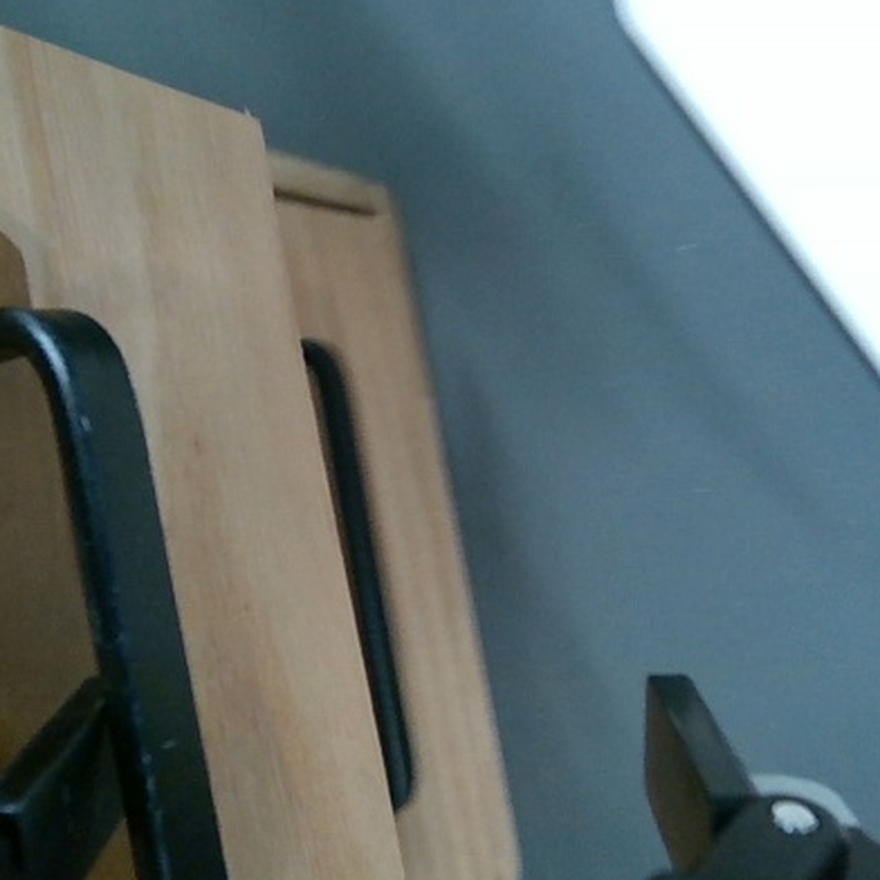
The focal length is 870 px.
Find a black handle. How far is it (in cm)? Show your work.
Pixel: (353, 506)
Opposite edges: (319, 341), (408, 797)
Size in the image = √((408 − 319)² + (797 − 341)²) = 465 px
Physical size ≈ 16.5 cm
Depth = focal length × physical size ÷ size in the image = 870 × 16.5 ÷ 465 = 30.9 cm
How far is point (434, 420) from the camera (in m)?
0.415
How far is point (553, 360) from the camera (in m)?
0.388
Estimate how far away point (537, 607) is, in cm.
40.2
